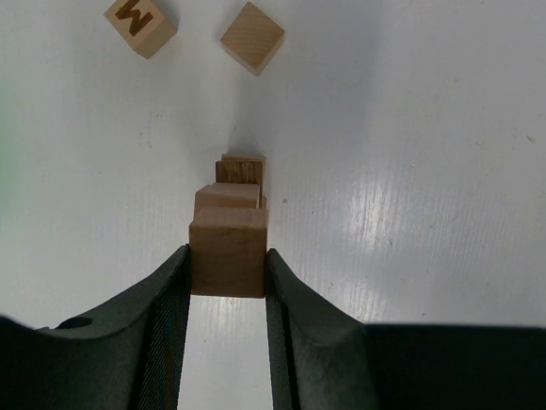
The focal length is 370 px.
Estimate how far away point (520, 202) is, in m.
0.266
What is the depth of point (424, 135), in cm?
26.2
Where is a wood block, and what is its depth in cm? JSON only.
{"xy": [135, 15], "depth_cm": 23.3}
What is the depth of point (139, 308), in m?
0.085
